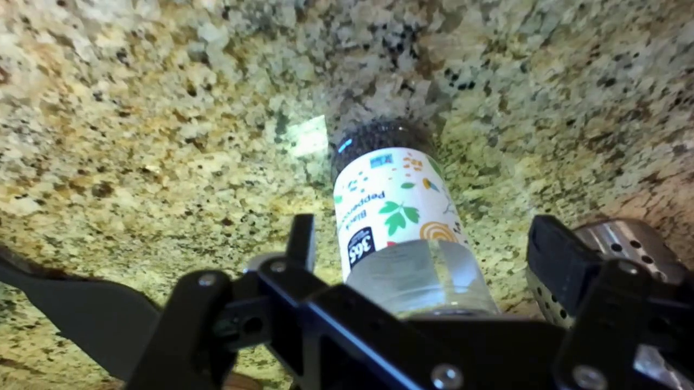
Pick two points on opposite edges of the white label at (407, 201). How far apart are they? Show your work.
True span ≈ 6.2 cm
Opposite edges: (337, 221), (447, 191)
Span in the image = √((447 − 337)² + (221 − 191)²) = 114 px
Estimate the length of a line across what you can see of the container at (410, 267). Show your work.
True span ≈ 6.4 cm
Opposite edges: (339, 254), (455, 208)
Span in the image = √((455 − 339)² + (254 − 208)²) = 125 px
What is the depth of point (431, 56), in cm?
21.6
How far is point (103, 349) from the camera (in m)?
0.38
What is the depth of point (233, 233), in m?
0.30
